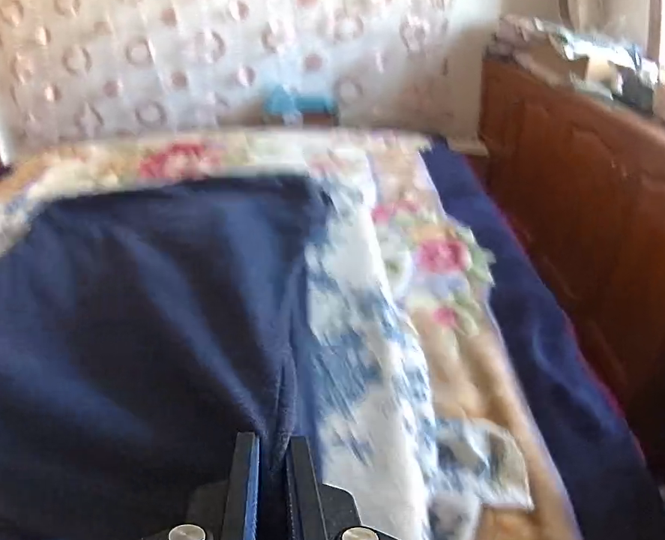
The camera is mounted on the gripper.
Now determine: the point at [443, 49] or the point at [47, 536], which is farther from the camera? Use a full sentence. Depth comparison of the point at [443, 49] and the point at [47, 536]: the farther is the point at [443, 49].
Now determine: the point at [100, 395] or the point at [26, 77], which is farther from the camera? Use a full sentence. Depth comparison of the point at [100, 395] and the point at [26, 77]: the farther is the point at [26, 77].
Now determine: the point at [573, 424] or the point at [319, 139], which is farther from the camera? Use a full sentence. Depth comparison of the point at [573, 424] and the point at [319, 139]: the farther is the point at [319, 139].
